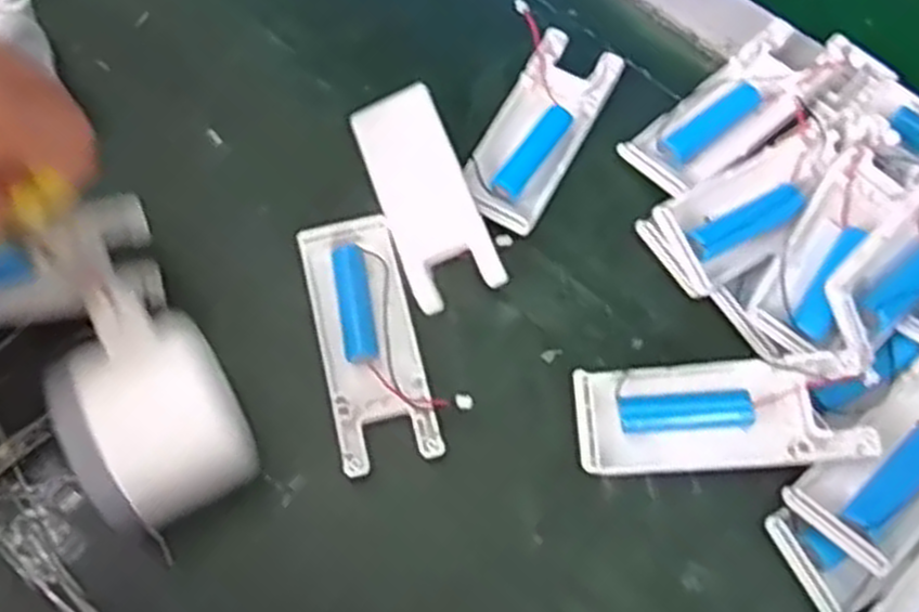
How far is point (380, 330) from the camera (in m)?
0.351
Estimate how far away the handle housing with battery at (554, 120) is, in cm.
40.5
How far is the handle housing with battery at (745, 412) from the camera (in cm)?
33.2
